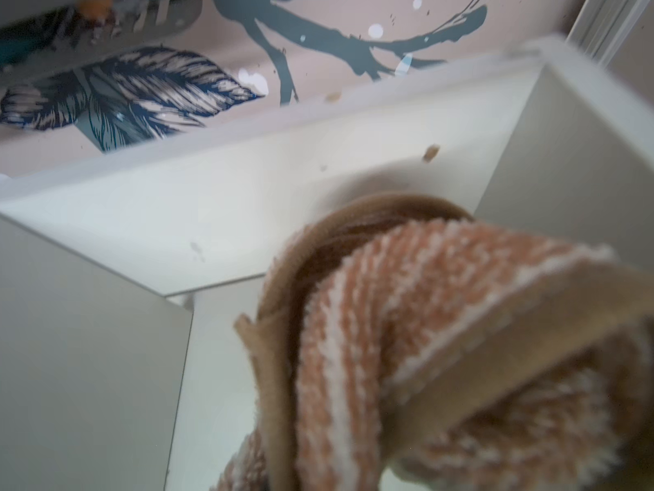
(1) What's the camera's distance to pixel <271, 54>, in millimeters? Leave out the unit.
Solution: 337
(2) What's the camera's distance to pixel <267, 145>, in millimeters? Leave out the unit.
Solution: 90
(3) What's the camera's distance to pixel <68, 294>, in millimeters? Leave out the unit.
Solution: 110
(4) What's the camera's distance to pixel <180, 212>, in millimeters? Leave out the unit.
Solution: 106
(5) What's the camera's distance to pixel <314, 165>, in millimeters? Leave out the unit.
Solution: 100
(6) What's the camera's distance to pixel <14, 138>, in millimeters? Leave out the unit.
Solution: 344
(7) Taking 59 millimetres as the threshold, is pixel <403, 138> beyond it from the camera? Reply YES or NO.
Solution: YES
